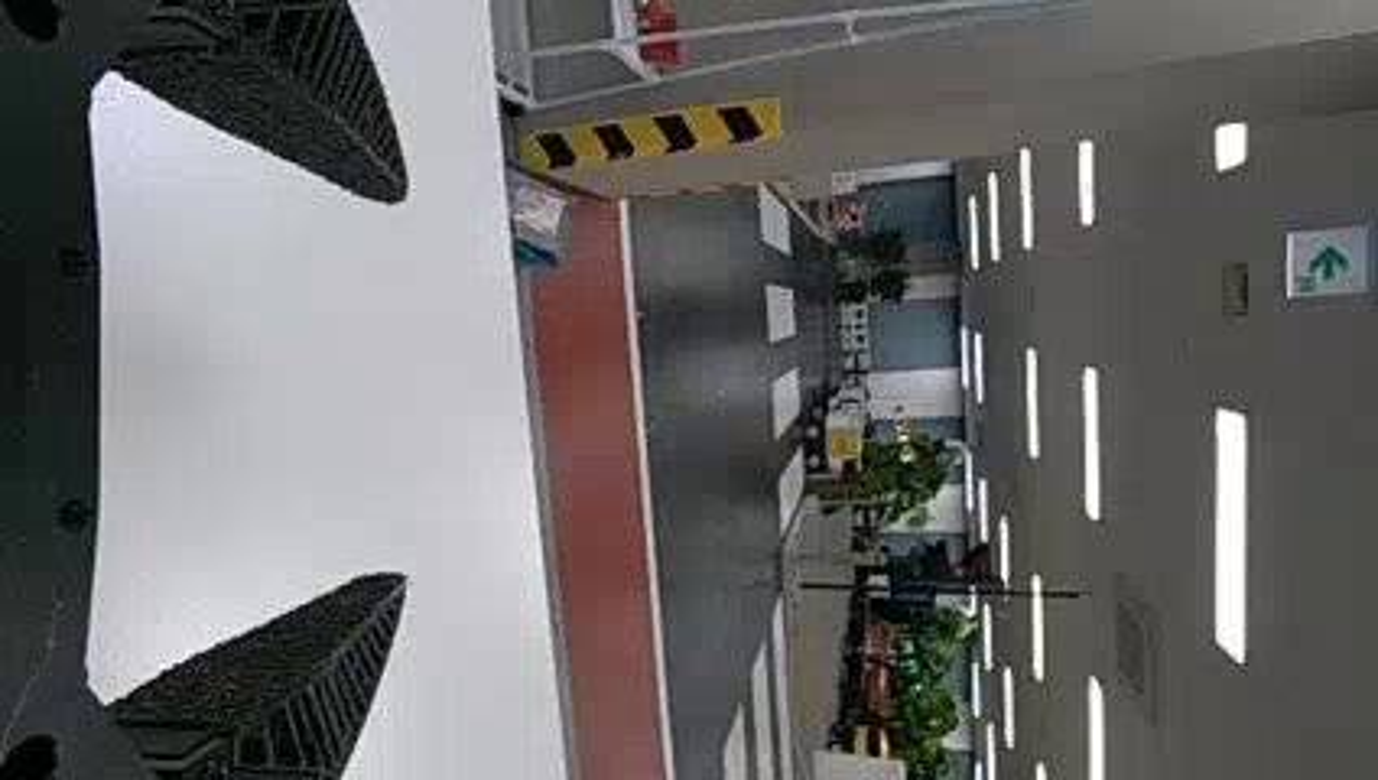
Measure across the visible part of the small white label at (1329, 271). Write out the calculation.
True span ≈ 21.1 cm
Endpoints: (1329, 232), (1329, 294)
Span in pixels = 294 − 232 = 62 px
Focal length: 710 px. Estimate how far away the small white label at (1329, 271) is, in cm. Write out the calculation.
Distance from the camera = focal length × true span ÷ span in pixels = 710 × 21.1 ÷ 62 = 241.6 cm
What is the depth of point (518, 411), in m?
0.492
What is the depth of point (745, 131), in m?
1.992
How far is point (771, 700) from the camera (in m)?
5.722
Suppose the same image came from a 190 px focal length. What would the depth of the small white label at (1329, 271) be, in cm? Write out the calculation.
Distance from the camera = focal length × true span ÷ span in pixels = 190 × 21.1 ÷ 62 = 64.7 cm
